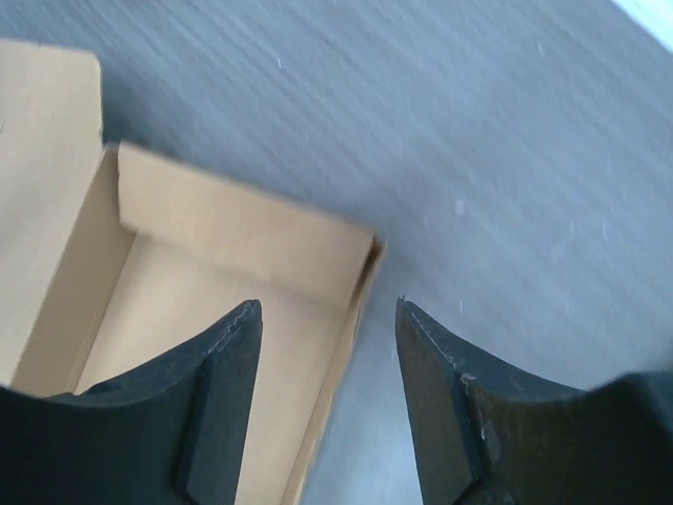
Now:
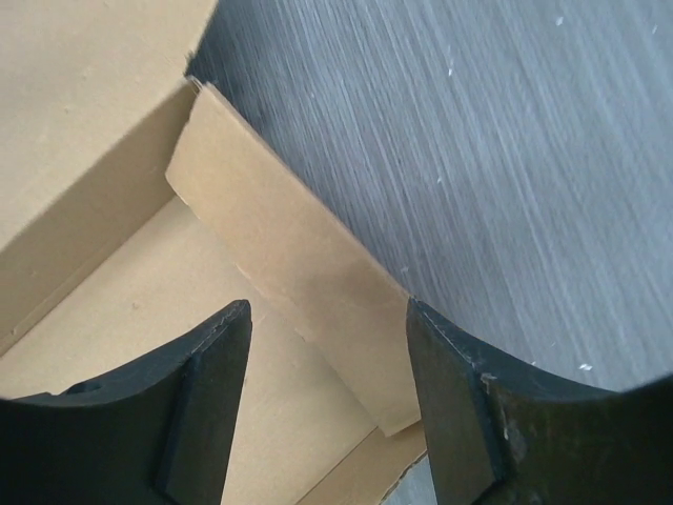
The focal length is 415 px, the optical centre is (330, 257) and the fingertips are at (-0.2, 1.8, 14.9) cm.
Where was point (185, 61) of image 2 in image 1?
[99, 138]
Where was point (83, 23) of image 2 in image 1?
[15, 149]
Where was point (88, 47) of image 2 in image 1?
[29, 162]
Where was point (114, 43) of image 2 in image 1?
[44, 151]
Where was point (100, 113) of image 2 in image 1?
[58, 199]
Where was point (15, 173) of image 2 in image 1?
[19, 267]
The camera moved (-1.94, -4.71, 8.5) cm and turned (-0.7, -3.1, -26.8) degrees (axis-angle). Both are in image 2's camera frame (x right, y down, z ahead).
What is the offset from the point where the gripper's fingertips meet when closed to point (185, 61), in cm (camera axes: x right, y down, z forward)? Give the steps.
In image 1: (99, 138)
Lens distortion: small, but the shift is too small to rely on once the turn is undone
Depth by eye ≈ 18.6 cm
Right of the camera ≈ -6.6 cm
Down from the camera ≈ -8.9 cm
From the fingertips = (right, down, depth) - fingertips = (-6.6, -8.9, 18.6) - (-0.2, 1.8, 14.9) = (-6.4, -10.7, 3.7) cm
If I closed now, would that point be between the fingertips? no
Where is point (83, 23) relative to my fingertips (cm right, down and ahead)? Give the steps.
In image 1: (15, 149)
Lens distortion: small
Without the rotation = (15, 149) rotated by (0.7, 3.1, 26.8) degrees = (127, 26)
Shift in x = 127 - 83 = 44 px
Pixels from centre = 127 - 330 = -203 px
Depth = (focal length × move right - pixels from centre × move ahead) / shift = (415 × (-1.94) - (-203) × 8.5) / 44 = (-805.1 - (-1725.5)) / 44 = 920.4 / 44 = 20.9 cm
Right of the camera ≈ -12.6 cm
Down from the camera ≈ -11.9 cm
From the fingertips = (right, down, depth) - fingertips = (-12.6, -11.9, 20.9) - (-0.2, 1.8, 14.9) = (-12.4, -13.7, 6.0) cm
If I closed now, would that point be between the fingertips? no
